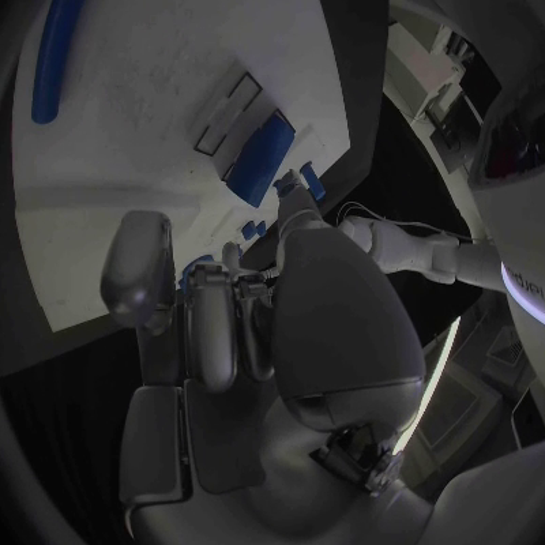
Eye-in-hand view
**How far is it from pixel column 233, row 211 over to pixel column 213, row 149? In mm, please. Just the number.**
118

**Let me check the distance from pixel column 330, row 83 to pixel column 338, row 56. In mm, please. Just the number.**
26

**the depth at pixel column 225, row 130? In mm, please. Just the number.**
109

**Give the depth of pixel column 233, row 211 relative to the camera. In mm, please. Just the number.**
234

